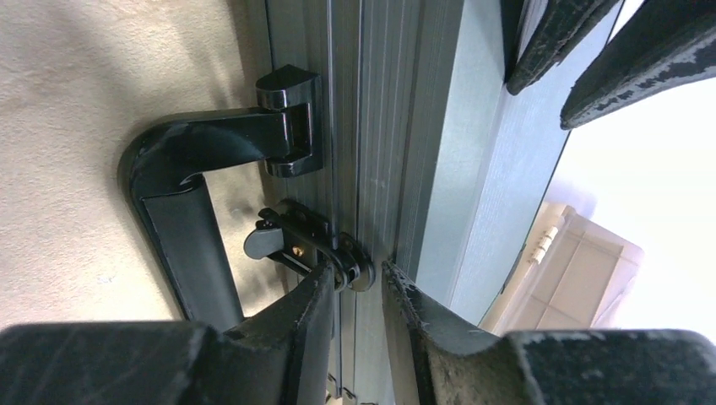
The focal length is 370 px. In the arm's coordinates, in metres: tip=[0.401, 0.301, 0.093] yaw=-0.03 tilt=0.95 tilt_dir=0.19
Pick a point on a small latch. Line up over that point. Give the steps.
Small latch: at (290, 240)
Where the gripper would land: (328, 255)
Gap right in the image ~ 0.001 m
Gap up in the image ~ -0.006 m, ignoring height (the point only appears above the landing spot because of the viewpoint)
Image right, in the arm's axes = (cos(yaw), sin(yaw)) = (cos(-0.03), sin(-0.03)) = (1.000, -0.030)
Image up, in the arm's axes = (-sin(yaw), cos(yaw)) = (0.030, 1.000)
Move = gap right * image right + gap up * image up = 0.001 * (1.000, -0.030) + (-0.006) * (0.030, 1.000) = (0.001, -0.006) m
Goal = tip + move = (0.401, 0.301) + (0.001, -0.006) = (0.402, 0.295) m
Distance to move = sqrt(0.001**2 + (-0.006)**2) = 0.006 m
Lined up already (within 0.02 m)? 0.006 < 0.02, so yes
